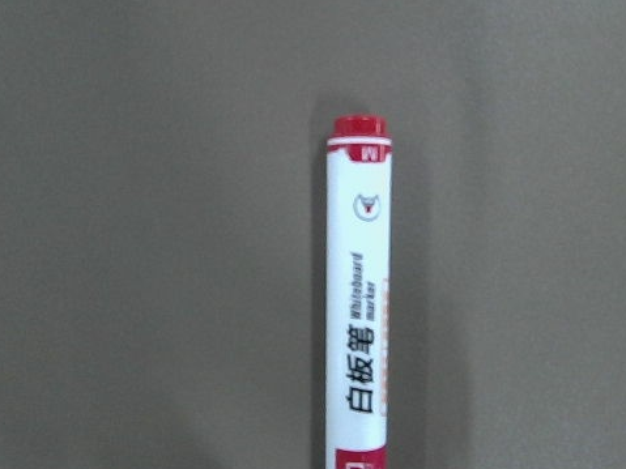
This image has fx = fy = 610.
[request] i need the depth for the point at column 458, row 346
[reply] 15.6 cm.
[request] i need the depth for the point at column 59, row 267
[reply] 15.6 cm.
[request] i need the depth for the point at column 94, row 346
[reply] 15.7 cm.
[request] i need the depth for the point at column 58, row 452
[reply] 15.7 cm.
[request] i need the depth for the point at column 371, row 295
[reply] 14.2 cm.
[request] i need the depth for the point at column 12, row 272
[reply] 15.6 cm.
